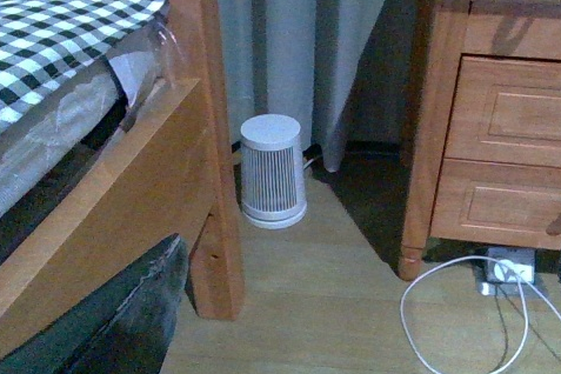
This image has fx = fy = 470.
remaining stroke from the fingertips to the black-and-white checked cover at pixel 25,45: 21.1 centimeters
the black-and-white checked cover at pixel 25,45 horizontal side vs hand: left
